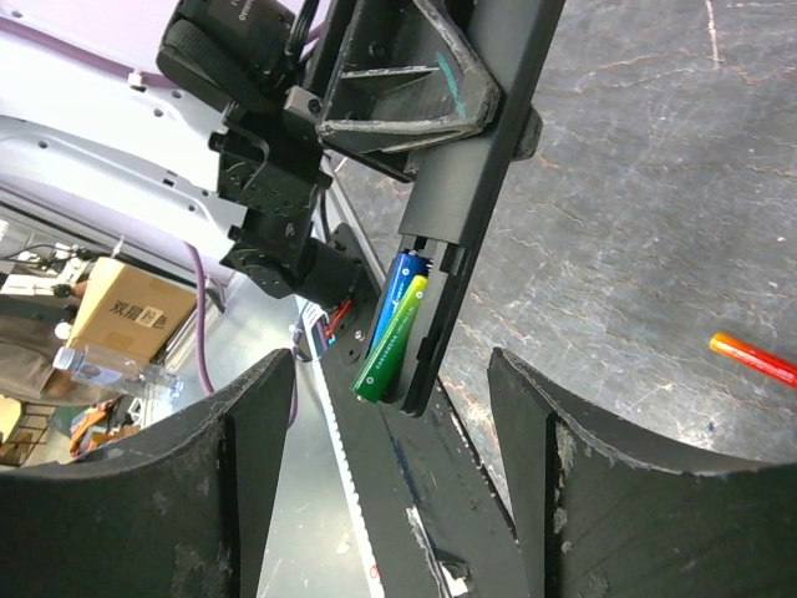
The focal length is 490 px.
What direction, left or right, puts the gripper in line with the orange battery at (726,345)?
Right, that's it.
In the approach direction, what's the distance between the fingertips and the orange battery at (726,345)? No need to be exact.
0.05 m in the pointing direction.
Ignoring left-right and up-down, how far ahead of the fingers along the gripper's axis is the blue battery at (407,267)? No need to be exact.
About 0.03 m.
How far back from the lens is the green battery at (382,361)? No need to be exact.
That's 0.15 m.
